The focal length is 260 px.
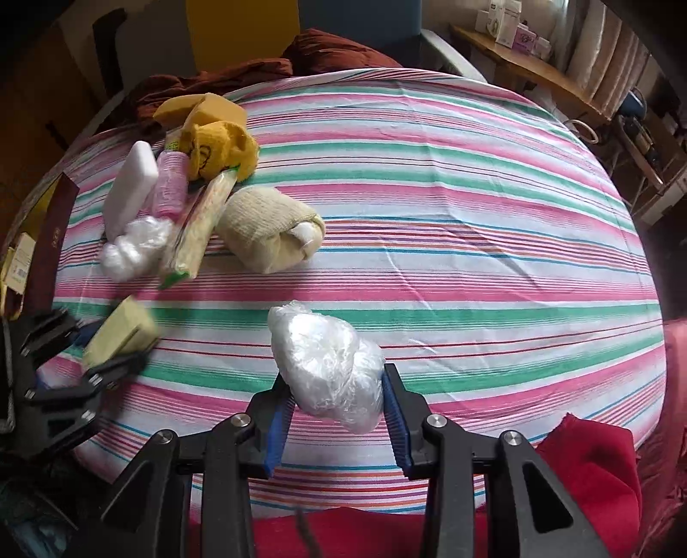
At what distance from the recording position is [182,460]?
5.6 centimetres

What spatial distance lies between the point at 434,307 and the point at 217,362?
0.175 m

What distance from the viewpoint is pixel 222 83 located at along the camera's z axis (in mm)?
278

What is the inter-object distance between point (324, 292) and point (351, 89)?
1.081 ft

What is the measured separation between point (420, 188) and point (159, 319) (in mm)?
276

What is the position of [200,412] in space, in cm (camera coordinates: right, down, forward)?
(-10.6, 8.7, 16.9)

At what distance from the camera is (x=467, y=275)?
216 mm

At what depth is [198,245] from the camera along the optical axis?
182 mm

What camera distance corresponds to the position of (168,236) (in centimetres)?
19.2

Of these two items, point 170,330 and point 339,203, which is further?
point 339,203

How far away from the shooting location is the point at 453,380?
0.612 ft

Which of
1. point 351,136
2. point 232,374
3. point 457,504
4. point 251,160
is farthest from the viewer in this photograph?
point 351,136

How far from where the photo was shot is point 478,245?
22.8cm

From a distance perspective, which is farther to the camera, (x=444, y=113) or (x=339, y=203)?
(x=444, y=113)

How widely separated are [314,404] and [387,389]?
0.029 metres

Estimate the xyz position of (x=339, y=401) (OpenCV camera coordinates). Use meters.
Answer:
(0.000, 0.039, 0.095)

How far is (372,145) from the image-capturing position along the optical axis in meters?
0.263

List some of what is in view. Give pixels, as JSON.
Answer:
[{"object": "crumpled clear plastic bag", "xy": [325, 364]}]
